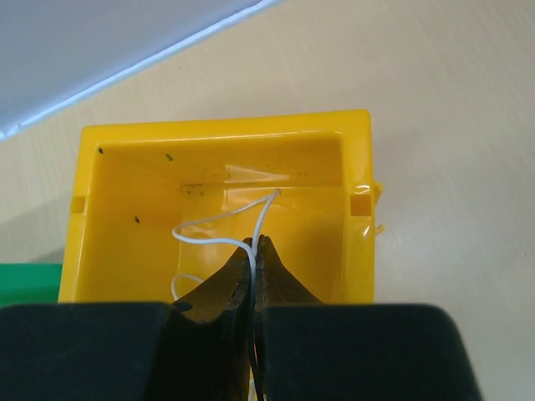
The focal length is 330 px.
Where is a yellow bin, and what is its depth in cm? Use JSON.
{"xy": [151, 177], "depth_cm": 16.5}
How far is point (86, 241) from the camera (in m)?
0.125
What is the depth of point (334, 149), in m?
0.132
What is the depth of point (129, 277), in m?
0.150
